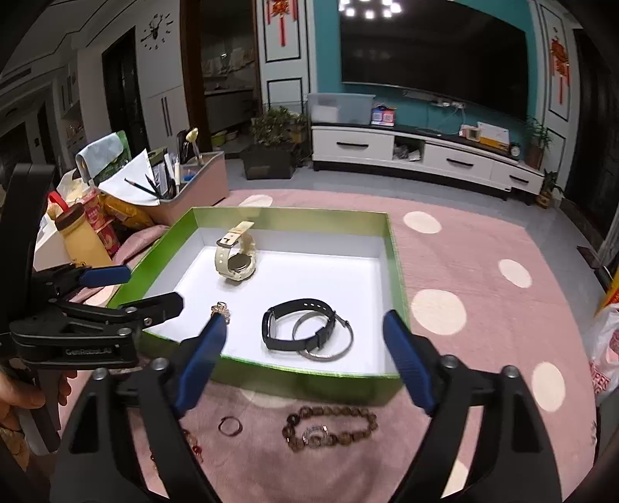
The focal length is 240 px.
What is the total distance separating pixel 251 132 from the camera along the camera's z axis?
11.140 feet

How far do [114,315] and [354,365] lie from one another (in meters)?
0.198

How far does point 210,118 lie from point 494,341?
10.763 feet

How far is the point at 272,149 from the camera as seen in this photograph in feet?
5.306

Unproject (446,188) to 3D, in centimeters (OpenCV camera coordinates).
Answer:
(108.1, -48.4, 156.5)

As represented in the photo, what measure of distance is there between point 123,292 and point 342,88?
2.022 m

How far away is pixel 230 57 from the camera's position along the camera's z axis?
9.281 ft

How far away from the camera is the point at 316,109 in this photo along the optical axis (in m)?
1.514

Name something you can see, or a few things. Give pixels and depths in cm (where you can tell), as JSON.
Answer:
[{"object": "green box", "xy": [271, 219], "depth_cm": 30.9}, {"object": "wooden bead bracelet", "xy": [333, 426]}, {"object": "shallow green-rimmed white cardboard tray", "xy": [395, 271], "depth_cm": 21.1}, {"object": "pink dotted tablecloth", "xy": [484, 310], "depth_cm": 23.4}, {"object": "green tray", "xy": [391, 249], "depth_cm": 23.8}]

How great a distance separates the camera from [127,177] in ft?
1.337

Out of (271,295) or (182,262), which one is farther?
(182,262)

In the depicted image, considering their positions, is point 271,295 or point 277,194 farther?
point 277,194

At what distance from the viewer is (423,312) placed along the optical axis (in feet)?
0.807

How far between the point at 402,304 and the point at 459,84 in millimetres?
2033

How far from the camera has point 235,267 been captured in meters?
0.295

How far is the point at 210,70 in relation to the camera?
9.662 feet

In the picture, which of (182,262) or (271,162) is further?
(271,162)

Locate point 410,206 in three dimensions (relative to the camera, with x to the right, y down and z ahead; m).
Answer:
(0.207, -0.089, 0.437)
